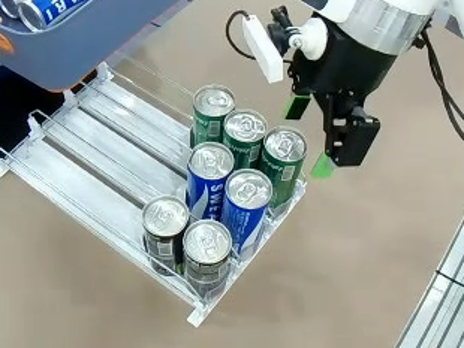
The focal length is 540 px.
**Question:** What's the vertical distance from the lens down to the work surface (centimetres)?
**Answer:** 63.8 cm

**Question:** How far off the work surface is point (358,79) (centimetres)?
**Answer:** 27.5 cm

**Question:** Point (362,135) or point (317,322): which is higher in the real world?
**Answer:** point (362,135)

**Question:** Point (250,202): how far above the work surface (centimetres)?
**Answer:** 13.9 cm

